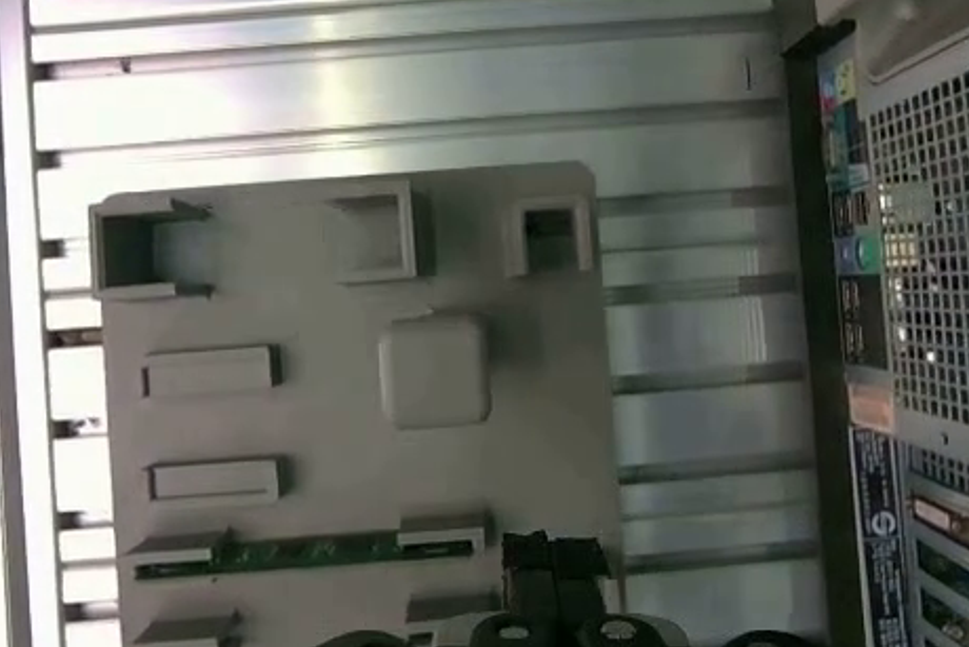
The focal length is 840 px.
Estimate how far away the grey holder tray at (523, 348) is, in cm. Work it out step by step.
True span ≈ 21.8 cm
Edge pixels: (107, 442), (611, 400)
Apparent span = √((611 - 107)² + (442 - 400)²) = 506 px
Distance from the camera = focal length × true span / apparent span = 840 × 21.8 / 506 = 36.2 cm
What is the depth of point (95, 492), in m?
0.363
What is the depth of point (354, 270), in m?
0.325
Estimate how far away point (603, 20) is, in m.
0.376
